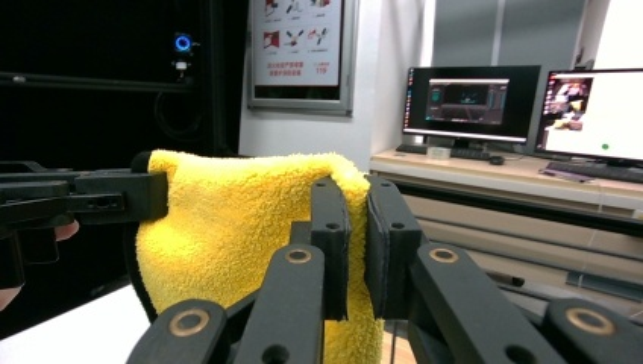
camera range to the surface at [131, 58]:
134 centimetres
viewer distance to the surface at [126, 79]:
134 centimetres
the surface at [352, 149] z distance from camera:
157 centimetres
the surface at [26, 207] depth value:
15 centimetres
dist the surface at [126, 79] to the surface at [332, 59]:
88 centimetres
